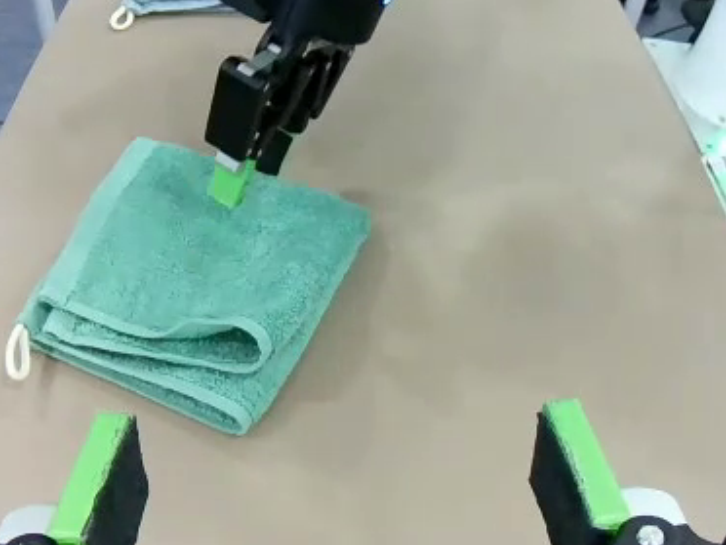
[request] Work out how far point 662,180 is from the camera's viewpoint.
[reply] 548 mm
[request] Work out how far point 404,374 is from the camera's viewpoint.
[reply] 423 mm
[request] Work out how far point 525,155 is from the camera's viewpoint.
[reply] 552 mm
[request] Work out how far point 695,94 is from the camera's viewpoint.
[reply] 812 mm
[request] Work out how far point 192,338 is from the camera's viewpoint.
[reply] 412 mm
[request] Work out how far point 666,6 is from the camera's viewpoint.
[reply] 2419 mm
